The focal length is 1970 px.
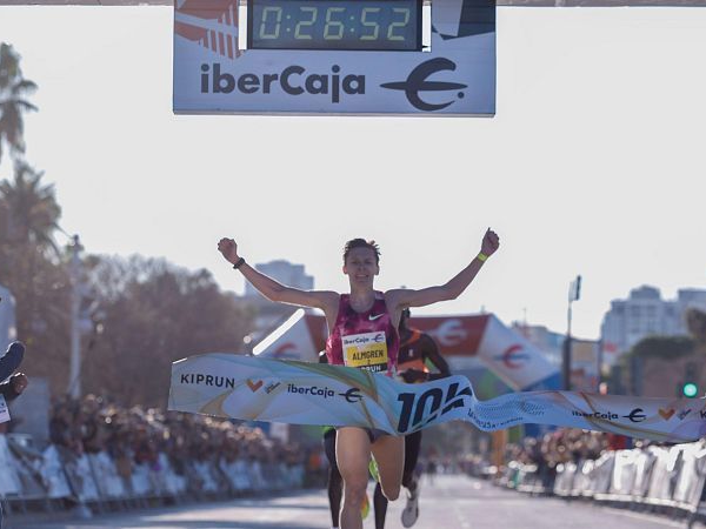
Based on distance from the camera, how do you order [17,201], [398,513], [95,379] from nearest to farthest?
[398,513] → [17,201] → [95,379]

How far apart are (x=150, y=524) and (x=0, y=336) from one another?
313cm

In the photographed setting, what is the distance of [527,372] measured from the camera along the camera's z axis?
1886 inches

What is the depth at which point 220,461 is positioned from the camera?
154 feet

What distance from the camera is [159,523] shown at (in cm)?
2488

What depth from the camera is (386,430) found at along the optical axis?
11.6 metres

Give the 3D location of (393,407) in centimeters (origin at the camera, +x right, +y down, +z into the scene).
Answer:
(24, 85, 1165)

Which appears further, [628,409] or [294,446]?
[294,446]

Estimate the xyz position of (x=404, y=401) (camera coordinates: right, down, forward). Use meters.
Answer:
(0.30, 0.81, 11.70)

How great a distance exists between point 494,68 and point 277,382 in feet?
15.5

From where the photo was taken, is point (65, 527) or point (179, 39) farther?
point (65, 527)

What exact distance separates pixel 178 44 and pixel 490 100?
2.53 m

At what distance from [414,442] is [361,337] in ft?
15.1

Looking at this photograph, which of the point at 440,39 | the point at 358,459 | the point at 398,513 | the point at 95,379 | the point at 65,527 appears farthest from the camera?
the point at 95,379

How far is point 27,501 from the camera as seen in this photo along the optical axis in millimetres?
26467

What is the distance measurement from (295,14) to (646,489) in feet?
64.0

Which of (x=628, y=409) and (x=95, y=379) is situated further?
(x=95, y=379)

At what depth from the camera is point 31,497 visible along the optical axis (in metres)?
26.2

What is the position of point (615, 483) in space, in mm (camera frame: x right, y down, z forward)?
(5156, 4303, 38592)

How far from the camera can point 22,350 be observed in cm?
1118

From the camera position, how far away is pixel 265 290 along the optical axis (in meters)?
12.1

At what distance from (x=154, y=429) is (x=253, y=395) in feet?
83.5

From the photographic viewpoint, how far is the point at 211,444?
148 ft
